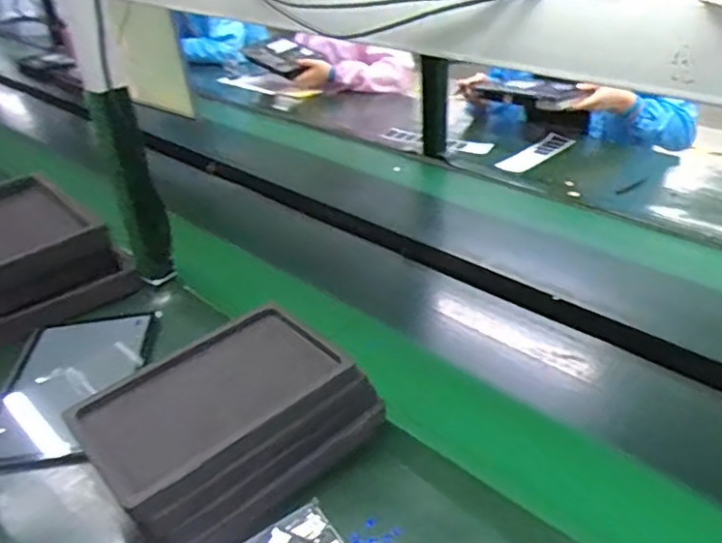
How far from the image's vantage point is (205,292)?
1.003 metres

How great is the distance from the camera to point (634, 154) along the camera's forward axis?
1623 millimetres

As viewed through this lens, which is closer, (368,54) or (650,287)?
(650,287)

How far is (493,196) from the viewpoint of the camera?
1.265 meters

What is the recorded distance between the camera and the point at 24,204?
1232 millimetres

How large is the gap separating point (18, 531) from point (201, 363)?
24.4cm

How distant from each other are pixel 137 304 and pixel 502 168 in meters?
0.807

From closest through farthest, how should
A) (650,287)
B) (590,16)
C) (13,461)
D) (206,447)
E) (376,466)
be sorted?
(590,16) → (206,447) → (376,466) → (13,461) → (650,287)

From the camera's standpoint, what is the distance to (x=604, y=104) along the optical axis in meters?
1.444

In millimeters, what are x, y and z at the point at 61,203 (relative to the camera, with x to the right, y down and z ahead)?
(-615, -139, 1300)

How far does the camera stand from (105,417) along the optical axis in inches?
24.44

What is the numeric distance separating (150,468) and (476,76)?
1.325m

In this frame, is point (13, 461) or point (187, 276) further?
point (187, 276)

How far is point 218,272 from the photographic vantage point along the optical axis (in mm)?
1014

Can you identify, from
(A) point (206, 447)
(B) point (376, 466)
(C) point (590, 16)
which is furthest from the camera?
(B) point (376, 466)

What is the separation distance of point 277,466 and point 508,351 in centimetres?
34.1

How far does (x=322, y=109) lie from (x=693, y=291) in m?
1.238

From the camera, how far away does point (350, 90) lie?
6.423 ft

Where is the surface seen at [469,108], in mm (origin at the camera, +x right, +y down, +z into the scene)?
(291, -434, 1662)

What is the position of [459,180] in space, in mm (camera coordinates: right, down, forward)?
(207, -192, 1311)

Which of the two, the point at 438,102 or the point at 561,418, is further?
the point at 438,102

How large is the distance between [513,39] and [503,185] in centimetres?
88.0

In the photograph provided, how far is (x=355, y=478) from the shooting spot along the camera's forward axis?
629 mm
